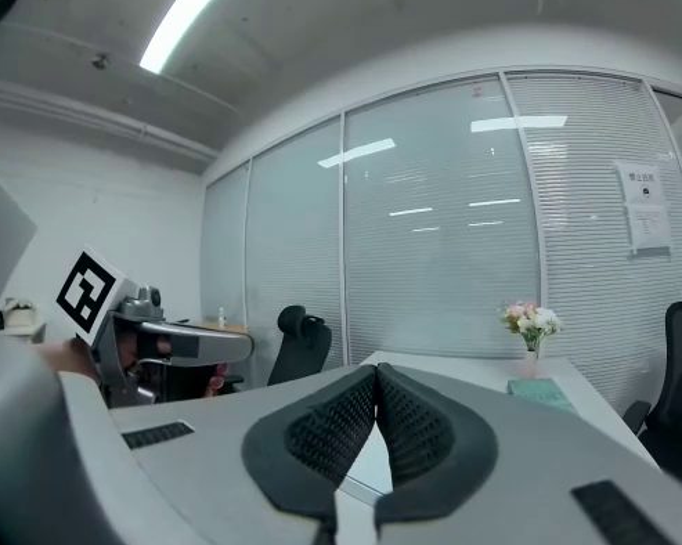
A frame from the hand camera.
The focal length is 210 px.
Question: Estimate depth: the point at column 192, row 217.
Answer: Looks like 2.53 m.

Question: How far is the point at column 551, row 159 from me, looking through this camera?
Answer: Looks like 0.68 m.

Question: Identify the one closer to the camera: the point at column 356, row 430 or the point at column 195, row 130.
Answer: The point at column 356, row 430 is closest.

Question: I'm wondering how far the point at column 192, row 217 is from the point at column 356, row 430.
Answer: 3.26 m

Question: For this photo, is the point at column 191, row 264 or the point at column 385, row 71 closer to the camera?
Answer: The point at column 385, row 71 sits closer.

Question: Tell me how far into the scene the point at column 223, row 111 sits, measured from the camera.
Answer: The camera is 2.45 m from the point at column 223, row 111.

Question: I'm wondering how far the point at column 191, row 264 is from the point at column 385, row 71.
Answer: Somewhere around 2.98 m.

